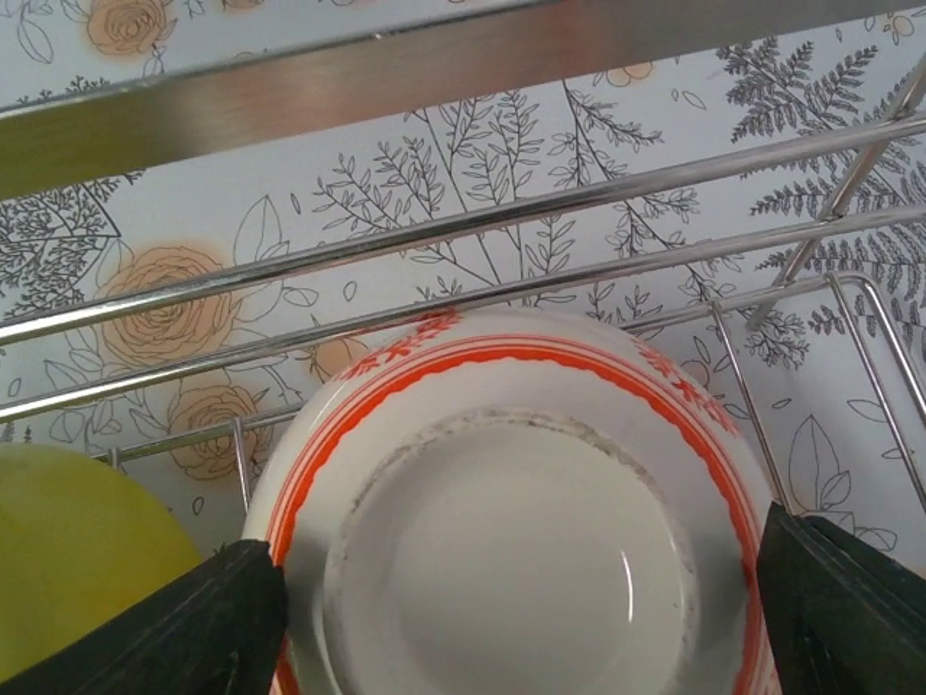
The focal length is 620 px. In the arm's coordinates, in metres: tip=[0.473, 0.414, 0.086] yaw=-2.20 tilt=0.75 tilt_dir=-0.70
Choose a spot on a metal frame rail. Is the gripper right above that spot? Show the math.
Metal frame rail: pixel (863, 138)
Spot straight below the gripper: (518, 574)
Error right in the picture ≈ 0.057 m
Error up in the picture ≈ 0.069 m
Picture right, in the arm's axes = (cos(yaw), sin(yaw)) = (cos(-2.20), sin(-2.20)) = (-0.589, -0.808)
Picture up, in the arm's axes = (-sin(yaw), cos(yaw)) = (0.808, -0.589)
Move = error right × picture right + error up × picture up = 0.057 × (-0.589, -0.808) + 0.069 × (0.808, -0.589) = (0.022, -0.087) m
New position = tip + move = (0.473, 0.414) + (0.022, -0.087) = (0.495, 0.327) m
Distance to move = √(0.022² + (-0.087)²) = 0.090 m
Lined up (within 0.02 m)? 0.090 ≥ 0.02, so no
